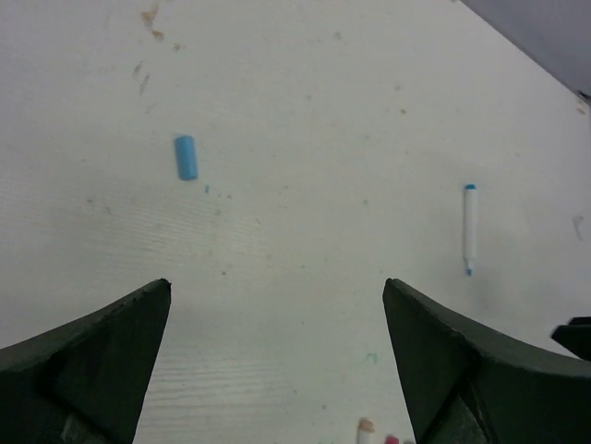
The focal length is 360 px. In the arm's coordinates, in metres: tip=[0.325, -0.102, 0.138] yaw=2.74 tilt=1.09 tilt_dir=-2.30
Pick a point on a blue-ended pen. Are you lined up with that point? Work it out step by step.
Blue-ended pen: at (471, 193)
Going straight down, the gripper lands at: (192, 282)
Error right in the image: about 0.337 m
Error up in the image: about 0.106 m
Image right, in the arm's axes = (cos(yaw), sin(yaw)) = (cos(2.74), sin(2.74)) = (-0.920, 0.391)
Image up, in the arm's axes = (-sin(yaw), cos(yaw)) = (-0.391, -0.920)
Move = error right * image right + error up * image up = 0.337 * (-0.920, 0.391) + 0.106 * (-0.391, -0.920) = (-0.351, 0.034) m
Target = tip + move = (0.325, -0.102) + (-0.351, 0.034) = (-0.026, -0.068) m
Length of the move = sqrt((-0.351)^2 + 0.034^2) = 0.353 m
Lined up (within 0.02 m)? 0.353 >= 0.02, so no
